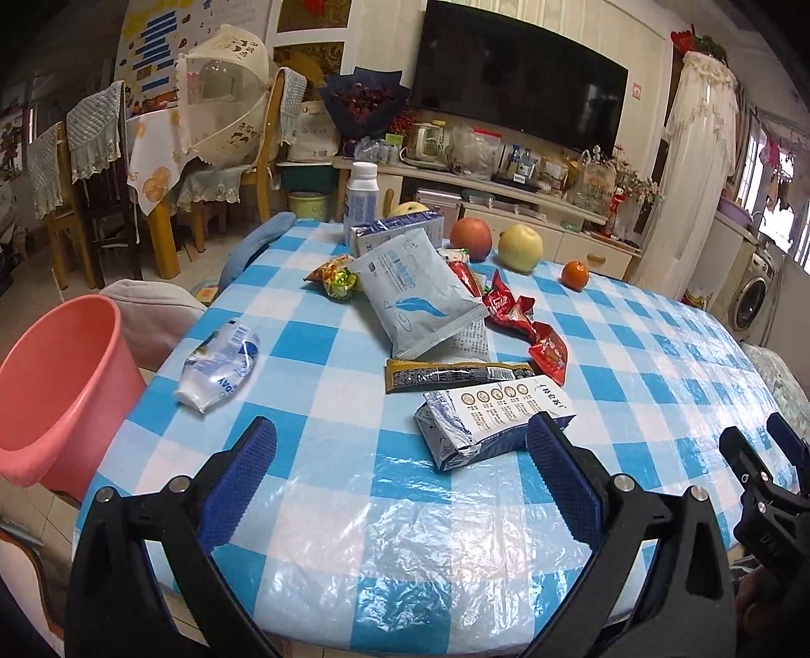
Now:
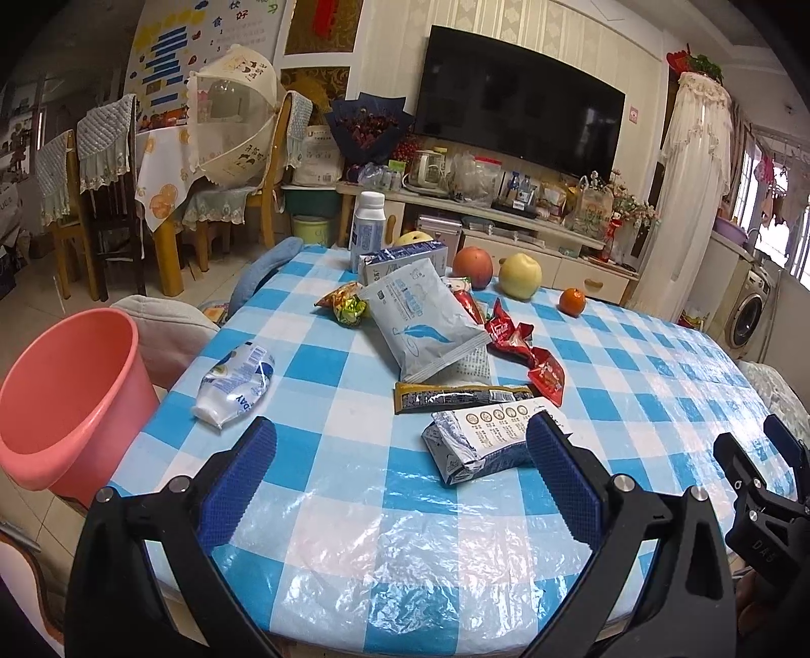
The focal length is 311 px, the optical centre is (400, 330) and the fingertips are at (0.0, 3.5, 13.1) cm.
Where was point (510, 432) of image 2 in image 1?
[509, 413]
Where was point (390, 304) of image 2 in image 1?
[381, 277]
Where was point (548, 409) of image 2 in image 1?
[550, 390]
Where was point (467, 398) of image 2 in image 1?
[463, 375]
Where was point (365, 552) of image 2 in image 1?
[351, 545]
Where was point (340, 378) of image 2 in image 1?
[328, 356]
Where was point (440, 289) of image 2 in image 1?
[434, 259]
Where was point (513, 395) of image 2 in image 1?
[512, 373]
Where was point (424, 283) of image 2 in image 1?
[417, 254]
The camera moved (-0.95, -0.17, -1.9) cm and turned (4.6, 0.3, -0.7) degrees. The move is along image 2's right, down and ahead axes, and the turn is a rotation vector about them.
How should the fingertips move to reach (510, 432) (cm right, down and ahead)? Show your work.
Same point in image 1: (509, 413)
Lens distortion: too large to triangulate
Depth ≈ 23.9 cm
Right of the camera ≈ 9.2 cm
Down from the camera ≈ 8.5 cm
Offset = (right, down, depth) − fingertips = (9.2, 8.5, 23.9) − (0.0, 3.5, 13.1) = (9.2, 5.0, 10.8) cm
Is that point where the fingertips would close? no
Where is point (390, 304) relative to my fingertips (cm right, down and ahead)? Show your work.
Same point in image 1: (381, 277)
Lens distortion: small
Without the rotation = (381, 277) rotated by (-4.6, -0.3, 0.7) degrees = (380, 302)
Parallax in x = 380 − 390 = -10 px
Pixels from centre = 380 − 400 = -20 px
Depth = (focal length × move right − pixels from centre × move ahead) ÷ parallax = (311 × (-0.95) − (-20) × (-1.9)) ÷ (-10) = (-295.45 − 38) ÷ (-10) = -333.45 ÷ (-10) = 33.3 cm
Right of the camera = (x − centre x) × depth ÷ focal length = (390 − 400) × 33.3 ÷ 311 = -1.1 cm
Down from the camera = (y − centre y) × depth ÷ focal length = (304 − 330) × 33.3 ÷ 311 = -2.8 cm
Offset = (right, down, depth) − fingertips = (-1.1, -2.8, 33.3) − (0.0, 3.5, 13.1) = (-1.1, -6.3, 20.2) cm
Is that point where the fingertips would close? no
